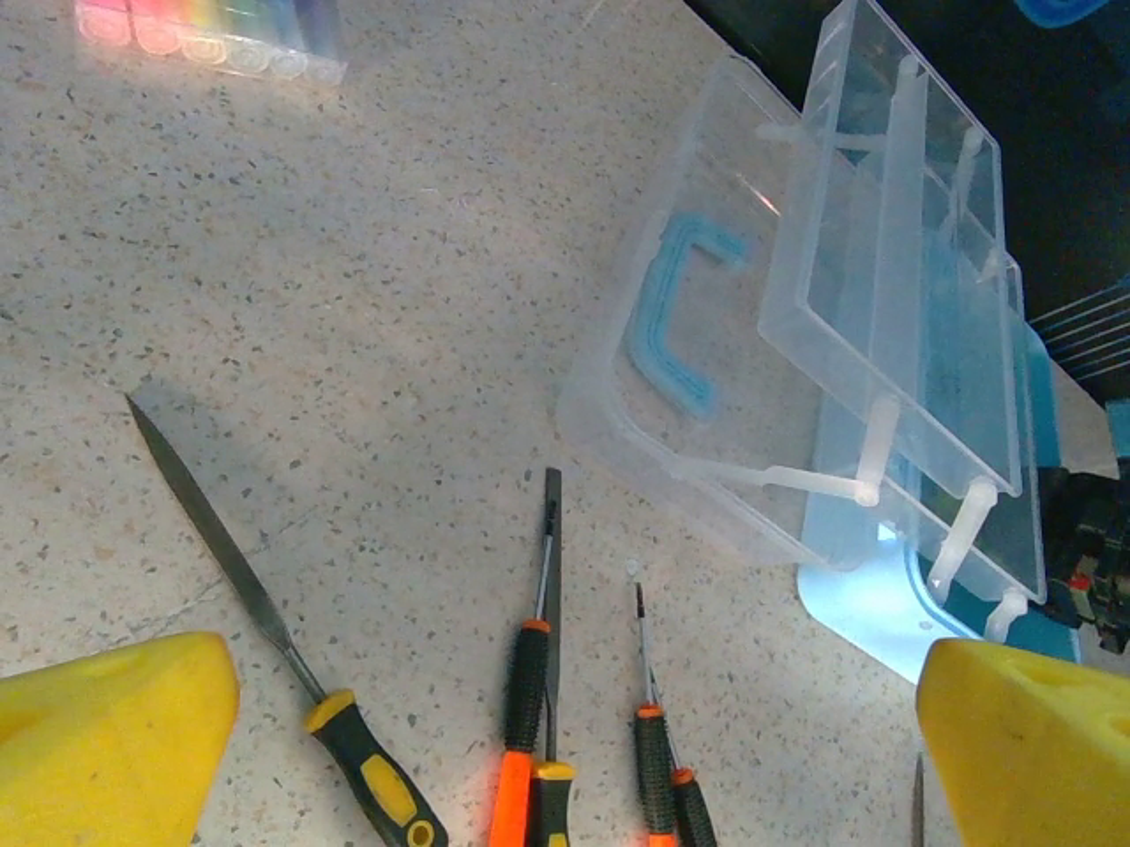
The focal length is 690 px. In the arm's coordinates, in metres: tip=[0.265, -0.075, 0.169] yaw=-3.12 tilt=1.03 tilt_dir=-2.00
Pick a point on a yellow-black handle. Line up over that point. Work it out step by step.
Yellow-black handle: at (375, 770)
Spot straight below the gripper: (279, 698)
Gap right in the picture: about 0.028 m
Gap up in the picture: about -0.021 m
Picture right, in the arm's axes = (cos(yaw), sin(yaw)) = (cos(-3.12), sin(-3.12)) = (-1.000, -0.022)
Picture up, in the arm's axes = (-sin(yaw), cos(yaw)) = (0.022, -1.000)
Move = gap right * picture right + gap up * picture up = 0.028 * (-1.000, -0.022) + (-0.021) * (0.022, -1.000) = (-0.028, 0.020) m
Target = tip + move = (0.265, -0.075) + (-0.028, 0.020) = (0.237, -0.055) m
Distance to move = sqrt((-0.028)^2 + 0.020^2) = 0.034 m
Lined up to begin with (within 0.02 m)? 0.034 >= 0.02, so no
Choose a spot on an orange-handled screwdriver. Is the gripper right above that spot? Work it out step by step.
Orange-handled screwdriver: at (525, 680)
Spot straight below the gripper: (279, 698)
Gap right in the picture: about 0.082 m
Gap up in the picture: about 0.008 m
Picture right, in the arm's axes = (cos(yaw), sin(yaw)) = (cos(-3.12), sin(-3.12)) = (-1.000, -0.022)
Picture up, in the arm's axes = (-sin(yaw), cos(yaw)) = (0.022, -1.000)
Move = gap right * picture right + gap up * picture up = 0.082 * (-1.000, -0.022) + 0.008 * (0.022, -1.000) = (-0.082, -0.010) m
Target = tip + move = (0.265, -0.075) + (-0.082, -0.010) = (0.183, -0.085) m
Distance to move = sqrt((-0.082)^2 + (-0.010)^2) = 0.083 m
Lined up (within 0.02 m)? 0.083 >= 0.02, so no
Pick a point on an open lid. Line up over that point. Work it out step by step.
Open lid: at (707, 353)
Spot straight below the gripper: (279, 698)
Gap right in the picture: about 0.198 m
Gap up in the picture: about 0.183 m
Picture right, in the arm's axes = (cos(yaw), sin(yaw)) = (cos(-3.12), sin(-3.12)) = (-1.000, -0.022)
Picture up, in the arm's axes = (-sin(yaw), cos(yaw)) = (0.022, -1.000)
Move = gap right * picture right + gap up * picture up = 0.198 * (-1.000, -0.022) + 0.183 * (0.022, -1.000) = (-0.194, -0.187) m
Target = tip + move = (0.265, -0.075) + (-0.194, -0.187) = (0.071, -0.262) m
Distance to move = sqrt((-0.194)^2 + (-0.187)^2) = 0.269 m
Lined up to begin with (within 0.02 m)? 0.269 >= 0.02, so no
